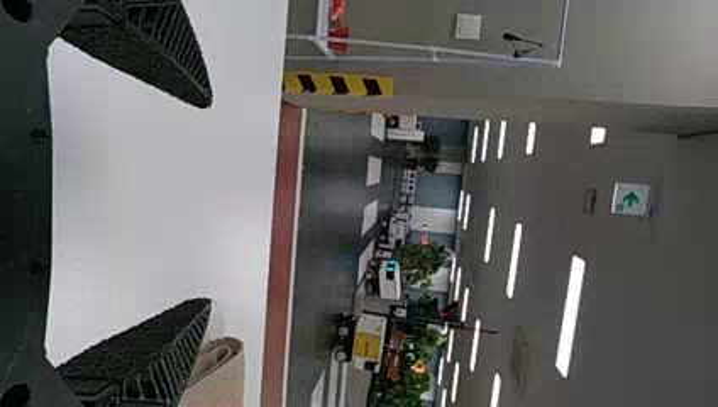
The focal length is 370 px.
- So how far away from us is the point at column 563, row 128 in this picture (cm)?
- Roughly 463.9 centimetres
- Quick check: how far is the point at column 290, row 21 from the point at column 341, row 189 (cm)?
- Roughly 286.0 centimetres
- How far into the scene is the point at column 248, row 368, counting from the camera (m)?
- Roughly 0.516 metres
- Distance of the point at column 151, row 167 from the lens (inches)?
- Roughly 11.5 inches
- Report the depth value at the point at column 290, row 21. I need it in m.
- Roughly 2.040 metres
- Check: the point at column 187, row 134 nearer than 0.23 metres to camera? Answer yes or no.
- No
